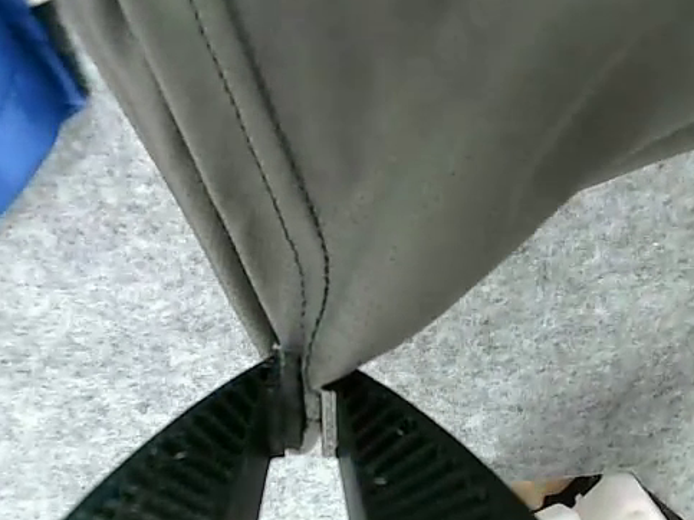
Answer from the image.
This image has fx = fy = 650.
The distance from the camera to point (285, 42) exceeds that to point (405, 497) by 3.7 cm.
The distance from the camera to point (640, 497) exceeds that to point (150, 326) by 6.1 cm.
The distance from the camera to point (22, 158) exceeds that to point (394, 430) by 2.9 cm.
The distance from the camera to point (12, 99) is 12.4 cm.
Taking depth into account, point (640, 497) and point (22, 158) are 23.1 cm apart.
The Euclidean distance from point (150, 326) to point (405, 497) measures 11.0 cm.
